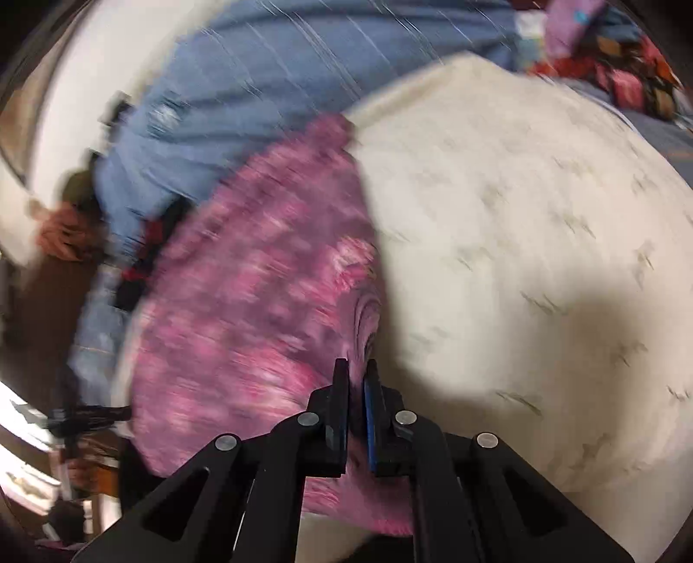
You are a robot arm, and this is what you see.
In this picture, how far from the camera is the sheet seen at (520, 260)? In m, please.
0.121 meters

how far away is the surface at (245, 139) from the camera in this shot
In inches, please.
17.4 inches

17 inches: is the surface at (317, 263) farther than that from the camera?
No

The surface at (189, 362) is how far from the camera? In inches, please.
9.1 inches

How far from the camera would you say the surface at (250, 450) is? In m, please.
0.066 meters

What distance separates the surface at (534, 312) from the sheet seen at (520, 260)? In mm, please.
30 millimeters

